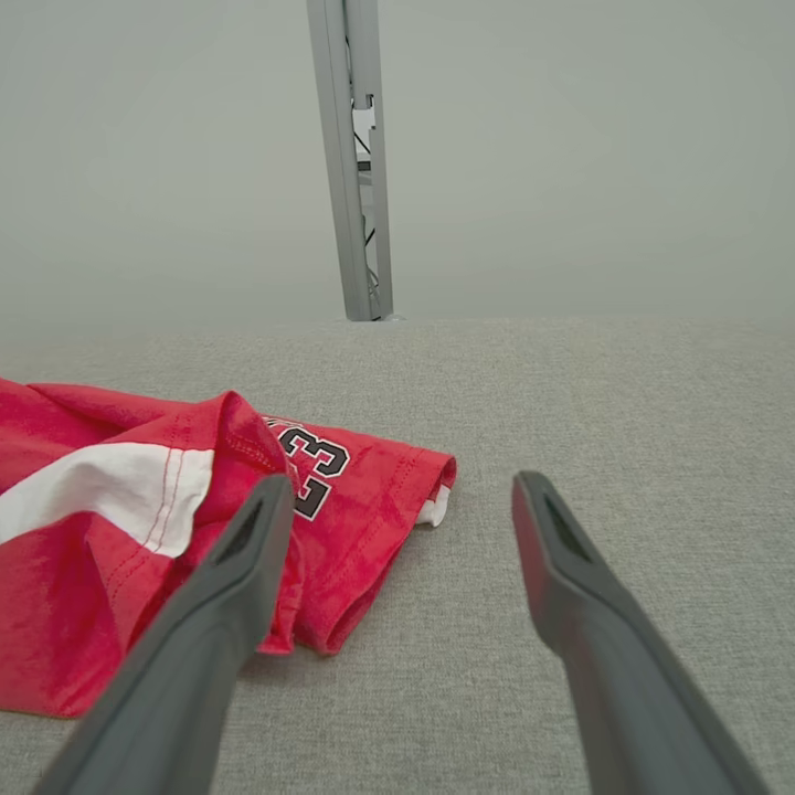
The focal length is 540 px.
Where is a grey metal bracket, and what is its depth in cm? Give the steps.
Position in the image: (358, 205)
Edge pixels: (326, 161), (384, 156)
Size in pixels = √((384 − 326)² + (161 − 156)²) = 58 px
Real size ≈ 6.9 cm
Depth = focal length × real size / size in pixels = 540 × 6.9 / 58 = 64.2 cm
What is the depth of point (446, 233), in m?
0.684
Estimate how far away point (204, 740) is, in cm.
6.6
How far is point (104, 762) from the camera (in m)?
0.055
